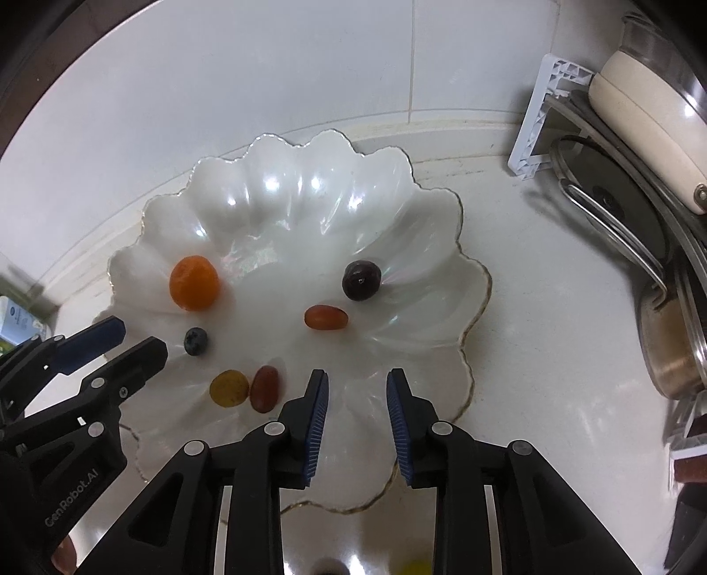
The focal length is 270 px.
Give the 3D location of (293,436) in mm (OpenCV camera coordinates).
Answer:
(-20, 41, 76)

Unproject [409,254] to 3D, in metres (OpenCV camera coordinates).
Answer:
(0.036, -0.034, 0.186)

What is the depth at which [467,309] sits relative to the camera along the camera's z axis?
137mm

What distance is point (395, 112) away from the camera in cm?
23.0

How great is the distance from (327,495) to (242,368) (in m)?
0.117

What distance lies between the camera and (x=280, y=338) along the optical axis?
19.5 cm

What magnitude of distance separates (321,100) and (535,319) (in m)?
0.273

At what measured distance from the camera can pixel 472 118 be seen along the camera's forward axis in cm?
24.4

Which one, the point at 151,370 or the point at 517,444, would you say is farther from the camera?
the point at 151,370

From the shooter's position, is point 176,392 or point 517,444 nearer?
point 517,444

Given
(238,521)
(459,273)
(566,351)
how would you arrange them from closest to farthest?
(238,521), (459,273), (566,351)

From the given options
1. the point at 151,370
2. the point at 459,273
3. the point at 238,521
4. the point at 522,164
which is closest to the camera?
the point at 238,521

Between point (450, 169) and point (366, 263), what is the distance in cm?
18.4

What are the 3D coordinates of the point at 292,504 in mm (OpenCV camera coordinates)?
(-31, 96, 102)

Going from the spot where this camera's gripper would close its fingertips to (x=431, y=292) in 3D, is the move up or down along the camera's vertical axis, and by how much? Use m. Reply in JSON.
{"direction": "up", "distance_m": 0.044}

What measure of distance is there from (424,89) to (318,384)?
283 mm

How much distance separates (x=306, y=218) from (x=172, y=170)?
15.7cm

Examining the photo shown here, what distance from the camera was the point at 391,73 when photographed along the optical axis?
18.7 cm

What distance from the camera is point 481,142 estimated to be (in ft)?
0.878

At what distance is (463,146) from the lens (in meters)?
0.270

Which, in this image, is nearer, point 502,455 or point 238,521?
point 238,521

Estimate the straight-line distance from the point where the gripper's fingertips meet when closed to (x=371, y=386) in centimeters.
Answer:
3.8

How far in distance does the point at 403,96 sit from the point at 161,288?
29.7 cm

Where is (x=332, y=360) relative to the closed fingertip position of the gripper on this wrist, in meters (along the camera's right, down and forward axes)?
(-0.018, 0.002, 0.054)

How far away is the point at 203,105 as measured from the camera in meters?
0.161

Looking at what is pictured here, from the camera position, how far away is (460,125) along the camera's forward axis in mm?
245

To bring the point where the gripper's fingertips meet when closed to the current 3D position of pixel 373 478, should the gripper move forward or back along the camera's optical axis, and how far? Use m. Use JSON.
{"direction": "back", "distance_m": 0.025}
